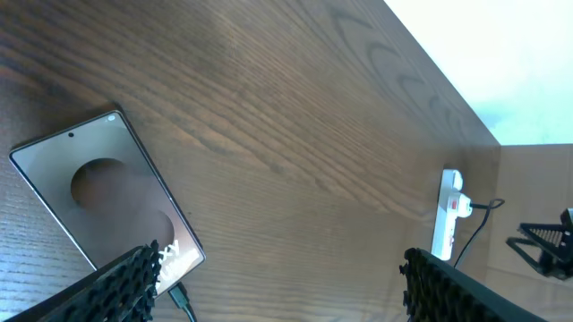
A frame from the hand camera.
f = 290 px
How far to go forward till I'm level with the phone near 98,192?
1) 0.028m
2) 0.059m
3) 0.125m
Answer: 3)
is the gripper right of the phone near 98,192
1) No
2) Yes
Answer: 2)
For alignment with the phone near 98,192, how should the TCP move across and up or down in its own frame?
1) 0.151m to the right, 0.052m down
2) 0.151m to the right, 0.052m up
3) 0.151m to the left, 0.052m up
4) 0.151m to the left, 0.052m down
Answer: 4)
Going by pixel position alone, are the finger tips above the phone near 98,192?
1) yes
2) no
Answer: 2)
